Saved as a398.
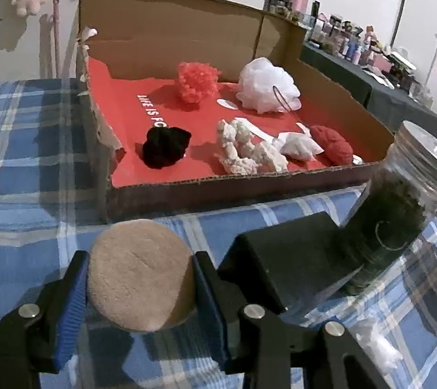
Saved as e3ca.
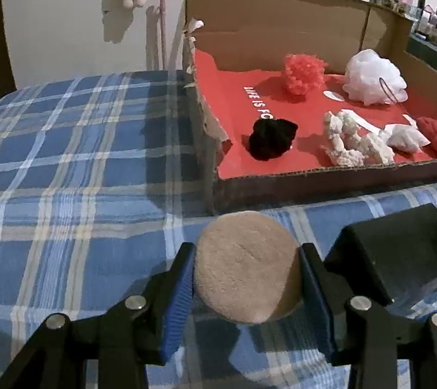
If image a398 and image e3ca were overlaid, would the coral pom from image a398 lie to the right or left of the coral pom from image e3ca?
left
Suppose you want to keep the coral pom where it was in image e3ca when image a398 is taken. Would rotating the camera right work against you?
yes
